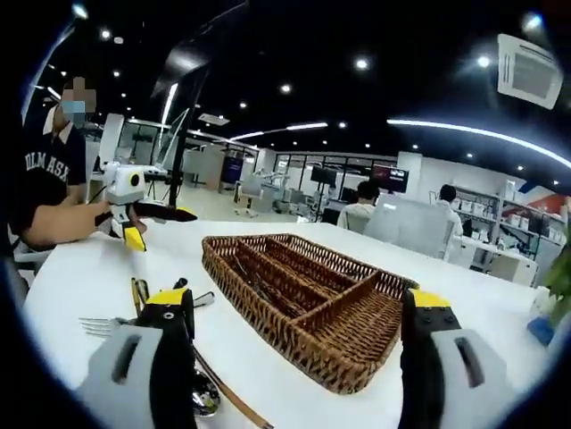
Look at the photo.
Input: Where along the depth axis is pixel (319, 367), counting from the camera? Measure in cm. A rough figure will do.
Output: I'd say 13 cm.
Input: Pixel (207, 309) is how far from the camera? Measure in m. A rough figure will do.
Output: Close to 0.21 m.
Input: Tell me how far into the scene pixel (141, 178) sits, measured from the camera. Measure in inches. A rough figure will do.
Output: Approximately 10 in.
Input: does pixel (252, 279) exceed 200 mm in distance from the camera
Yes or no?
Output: Yes.
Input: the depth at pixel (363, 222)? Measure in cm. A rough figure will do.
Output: It's 159 cm away.
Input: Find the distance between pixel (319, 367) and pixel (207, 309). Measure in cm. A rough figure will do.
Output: approx 16 cm
